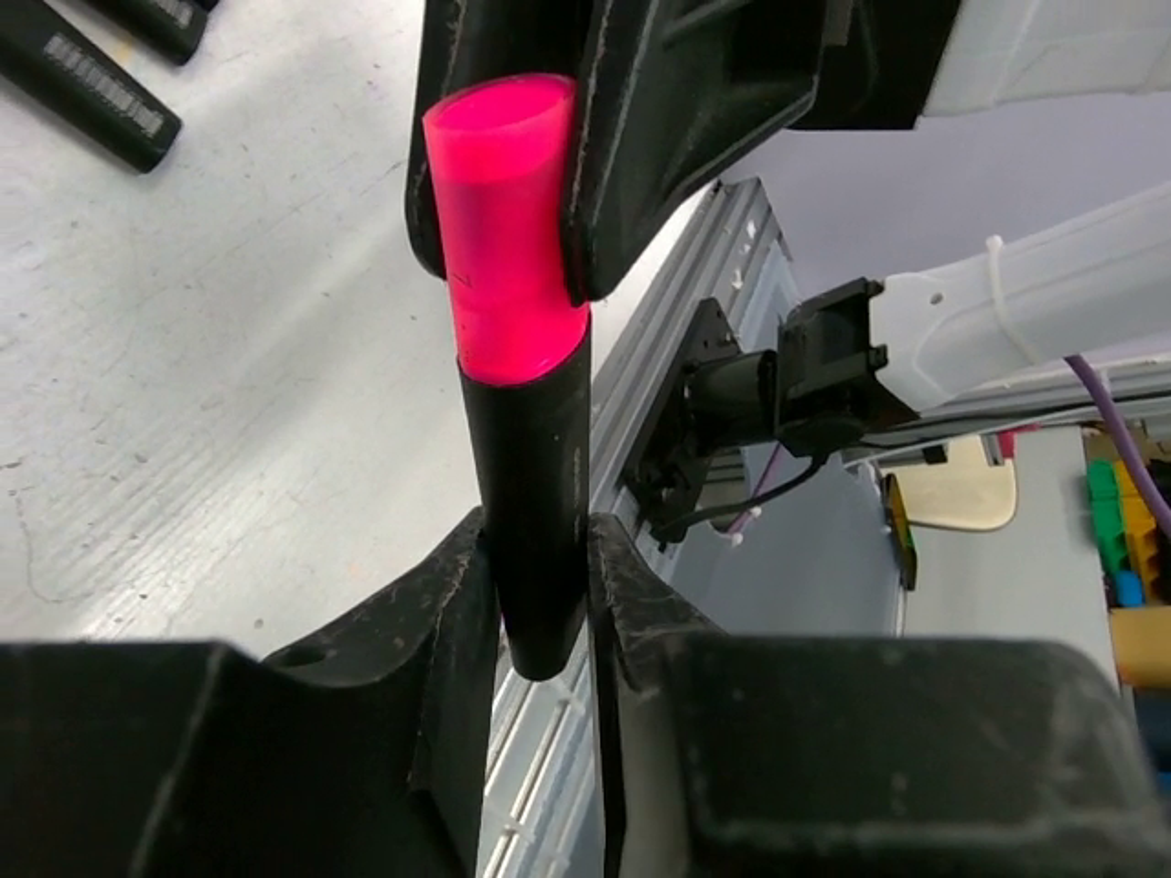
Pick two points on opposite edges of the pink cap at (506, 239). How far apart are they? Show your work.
True size ≈ 3.7 cm
Endpoints: (496, 81), (516, 382)
Size in the image = √((516 − 496)² + (382 − 81)²) = 302 px
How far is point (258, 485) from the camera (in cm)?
24.7
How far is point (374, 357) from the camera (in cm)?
29.5
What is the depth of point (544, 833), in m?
0.339
